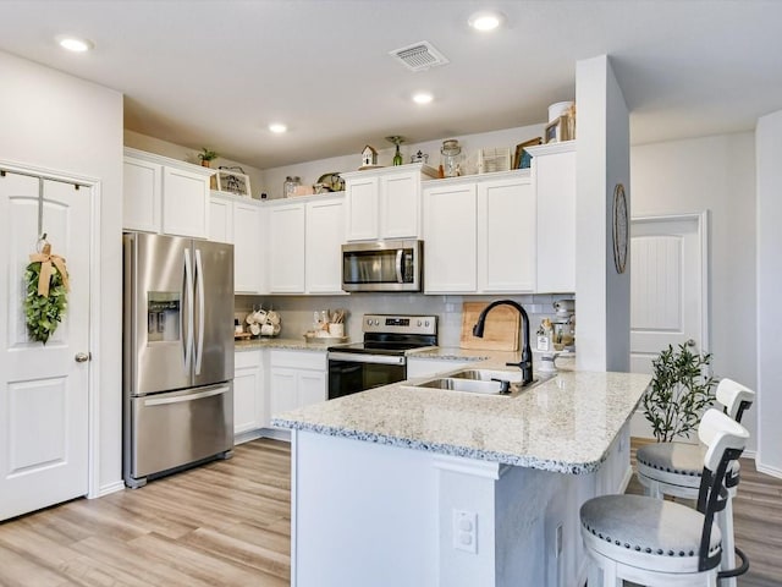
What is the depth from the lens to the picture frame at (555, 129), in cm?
358.6
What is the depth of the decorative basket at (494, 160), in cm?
425.4
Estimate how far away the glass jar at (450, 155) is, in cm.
453.9
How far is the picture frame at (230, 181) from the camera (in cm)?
514.1
